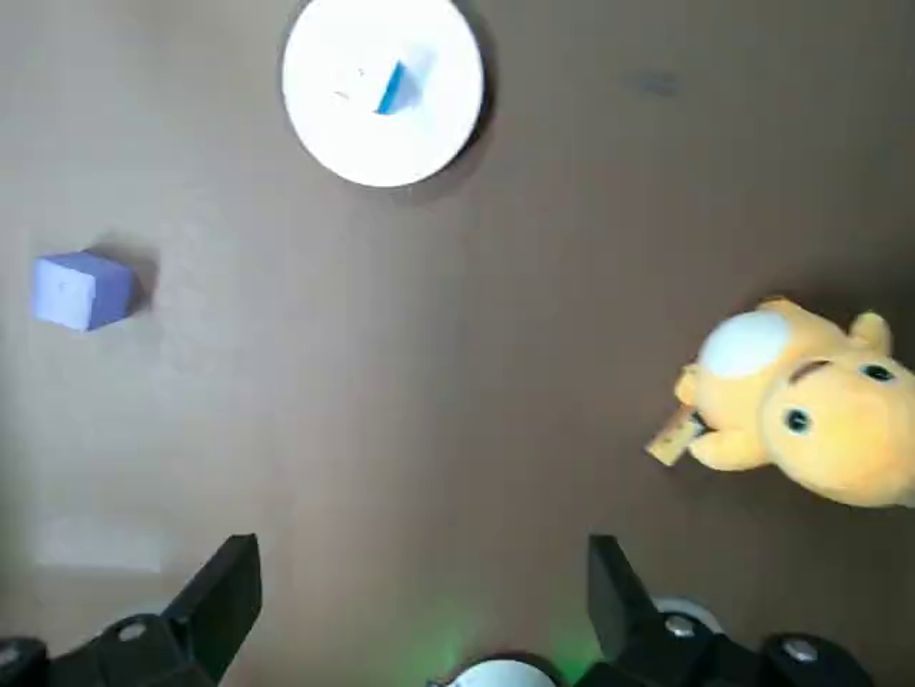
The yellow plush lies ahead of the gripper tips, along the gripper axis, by 10 inches.
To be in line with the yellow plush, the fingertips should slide 10 inches right.
